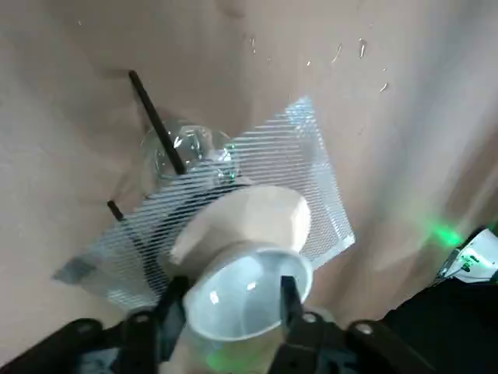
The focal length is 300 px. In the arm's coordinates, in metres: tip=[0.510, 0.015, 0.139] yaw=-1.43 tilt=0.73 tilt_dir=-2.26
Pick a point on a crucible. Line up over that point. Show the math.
Crucible: at (247, 264)
Where the gripper would land: (234, 289)
Gap right in the picture ≈ 0.006 m
Gap up in the picture ≈ 0.017 m
Picture right, in the arm's axes = (cos(yaw), sin(yaw)) = (cos(-1.43), sin(-1.43)) = (0.140, -0.990)
Picture up, in the arm's axes = (-sin(yaw), cos(yaw)) = (0.990, 0.140)
Move = gap right * picture right + gap up * picture up = 0.006 * (0.140, -0.990) + 0.017 * (0.990, 0.140) = (0.018, -0.004) m
New position = tip + move = (0.510, 0.015) + (0.018, -0.004) = (0.528, 0.011) m
Distance to move = sqrt(0.018^2 + (-0.004)^2) = 0.018 m
Lined up to begin with (within 0.02 m)? 0.018 < 0.02, so yes
